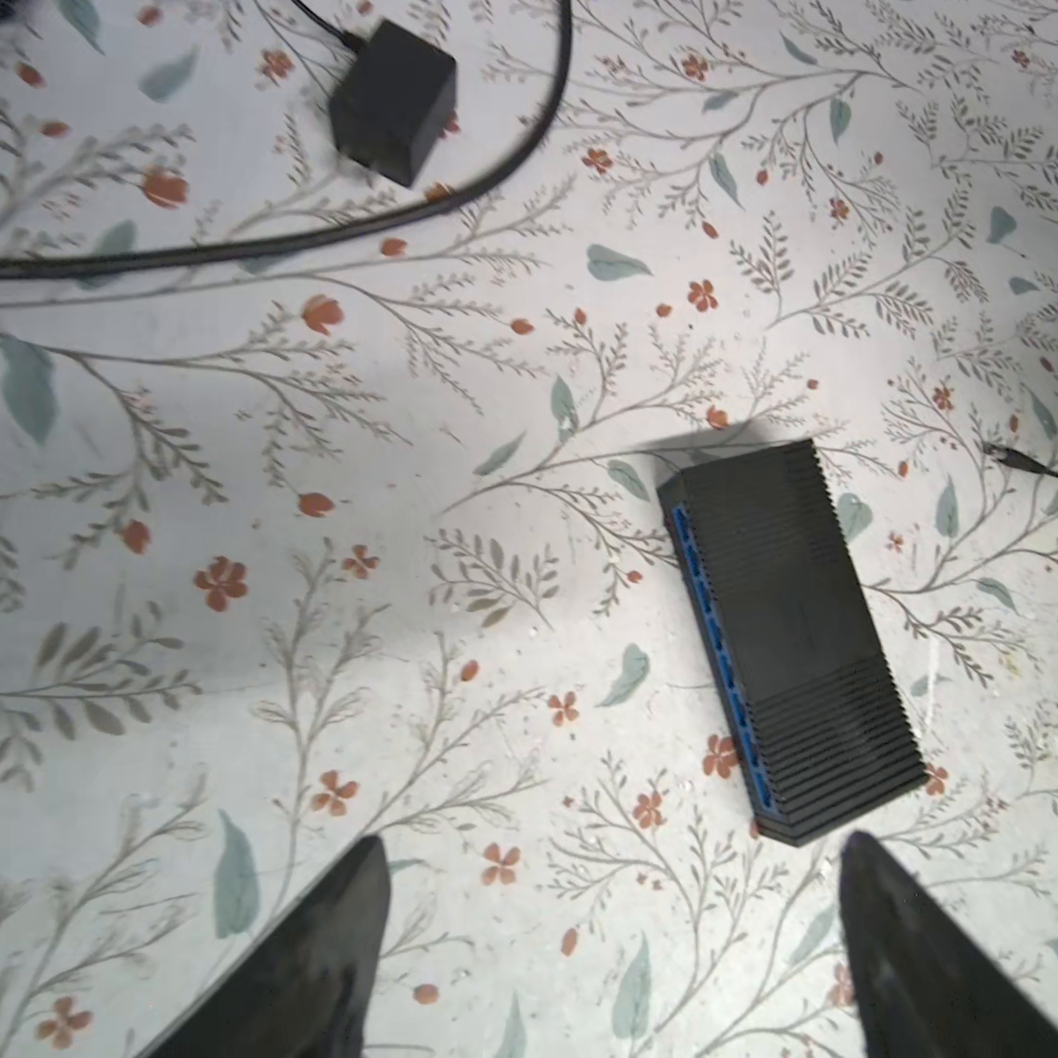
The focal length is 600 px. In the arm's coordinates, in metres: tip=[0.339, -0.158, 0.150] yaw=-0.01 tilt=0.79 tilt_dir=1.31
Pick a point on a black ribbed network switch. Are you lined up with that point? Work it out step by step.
Black ribbed network switch: at (809, 696)
Where the gripper would land if lowered vertically: (517, 785)
Error right in the image ≈ 0.111 m
Error up in the image ≈ 0.029 m
Image right, in the arm's axes = (cos(yaw), sin(yaw)) = (cos(-0.01), sin(-0.01)) = (1.000, -0.010)
Image up, in the arm's axes = (-sin(yaw), cos(yaw)) = (0.010, 1.000)
Move = error right × image right + error up × image up = 0.111 × (1.000, -0.010) + 0.029 × (0.010, 1.000) = (0.111, 0.028) m
New position = tip + move = (0.339, -0.158) + (0.111, 0.028) = (0.450, -0.130) m
Length of the move = √(0.111² + 0.028²) = 0.114 m
Lined up (within 0.02 m)? 0.114 ≥ 0.02, so no
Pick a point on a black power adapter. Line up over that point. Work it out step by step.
Black power adapter: at (392, 100)
Where the gripper would land if lowered vertically: (517, 785)
Error right in the image ≈ -0.064 m
Error up in the image ≈ 0.246 m
Image right, in the arm's axes = (cos(yaw), sin(yaw)) = (cos(-0.01), sin(-0.01)) = (1.000, -0.010)
Image up, in the arm's axes = (-sin(yaw), cos(yaw)) = (0.010, 1.000)
Move = error right × image right + error up × image up = -0.064 × (1.000, -0.010) + 0.246 × (0.010, 1.000) = (-0.062, 0.247) m
New position = tip + move = (0.339, -0.158) + (-0.062, 0.247) = (0.277, 0.089) m
Length of the move = √((-0.062)² + 0.247²) = 0.255 m
Lined up before the move (within 0.02 m)? 0.255 ≥ 0.02, so no
